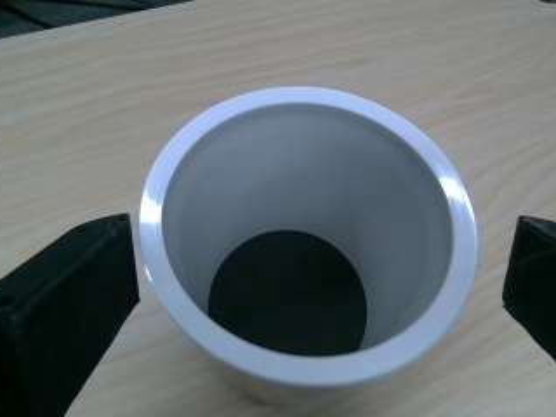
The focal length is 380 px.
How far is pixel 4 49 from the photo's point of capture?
0.878ft

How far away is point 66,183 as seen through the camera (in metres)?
0.211

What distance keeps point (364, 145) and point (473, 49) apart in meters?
0.221

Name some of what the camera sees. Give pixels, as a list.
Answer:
- white cup [306, 235]

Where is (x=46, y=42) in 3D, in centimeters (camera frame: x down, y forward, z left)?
(-11.9, 27.3, 16.6)

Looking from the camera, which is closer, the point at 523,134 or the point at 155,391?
the point at 155,391

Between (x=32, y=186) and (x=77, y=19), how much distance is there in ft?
4.482

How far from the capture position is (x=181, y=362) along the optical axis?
0.541 ft

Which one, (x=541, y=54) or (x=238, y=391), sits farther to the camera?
(x=541, y=54)

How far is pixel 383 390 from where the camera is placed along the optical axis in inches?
6.36

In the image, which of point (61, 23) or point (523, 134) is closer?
point (523, 134)

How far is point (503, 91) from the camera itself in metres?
0.263

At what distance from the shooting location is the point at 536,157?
23.3 centimetres

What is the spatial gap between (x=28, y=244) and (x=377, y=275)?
0.561 ft

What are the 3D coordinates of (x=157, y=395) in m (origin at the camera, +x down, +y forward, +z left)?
(0.078, 0.158, 0.050)

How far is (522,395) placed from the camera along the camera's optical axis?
162 mm

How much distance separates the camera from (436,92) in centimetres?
26.0

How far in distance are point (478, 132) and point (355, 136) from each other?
15.3cm
